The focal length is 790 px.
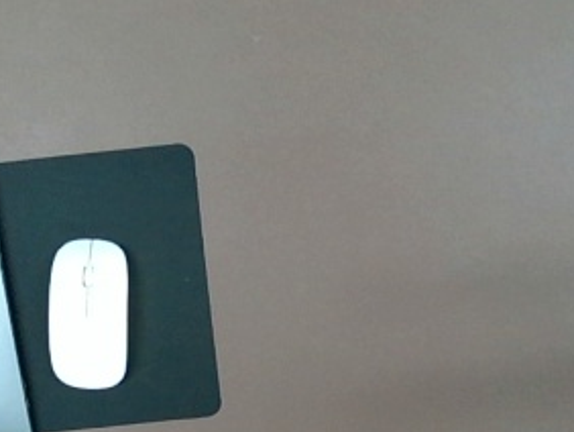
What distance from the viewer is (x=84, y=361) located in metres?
0.577

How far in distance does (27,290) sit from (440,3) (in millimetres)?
372

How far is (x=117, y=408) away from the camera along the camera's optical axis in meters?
0.592

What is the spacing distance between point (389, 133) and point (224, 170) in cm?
12.6

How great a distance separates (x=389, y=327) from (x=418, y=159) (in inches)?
5.01

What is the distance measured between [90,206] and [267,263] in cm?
13.9

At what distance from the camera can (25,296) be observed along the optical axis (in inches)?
23.12

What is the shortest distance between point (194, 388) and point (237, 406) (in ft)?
0.118

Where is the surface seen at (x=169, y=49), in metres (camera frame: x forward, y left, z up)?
(0.596, 0.086, 0.119)

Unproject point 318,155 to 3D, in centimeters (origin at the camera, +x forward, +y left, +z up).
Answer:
(60.1, -2.3, 4.3)

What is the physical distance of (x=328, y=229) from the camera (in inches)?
23.68

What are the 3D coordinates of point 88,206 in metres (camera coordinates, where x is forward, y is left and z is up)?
(0.591, 0.148, 0.006)

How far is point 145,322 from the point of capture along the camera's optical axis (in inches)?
23.34

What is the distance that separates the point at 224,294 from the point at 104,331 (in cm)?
9.4

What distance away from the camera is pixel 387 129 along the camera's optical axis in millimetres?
604

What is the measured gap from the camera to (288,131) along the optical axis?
600mm

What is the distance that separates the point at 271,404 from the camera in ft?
1.966

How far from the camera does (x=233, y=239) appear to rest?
0.598 meters
